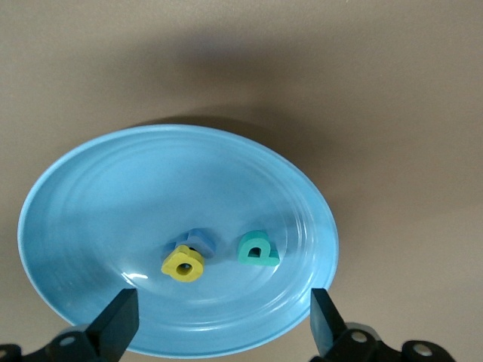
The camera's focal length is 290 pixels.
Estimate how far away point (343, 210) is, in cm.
20.5
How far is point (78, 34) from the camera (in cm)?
14.3
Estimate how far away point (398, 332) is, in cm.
27.9
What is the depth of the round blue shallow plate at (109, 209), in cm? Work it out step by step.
Real size ≈ 18.8 cm
Opposite edges: (19, 241), (337, 241)
Apparent size = 337 − 19 = 318 px
Depth = focal length × real size / apparent size = 290 × 18.8 / 318 = 17.1 cm
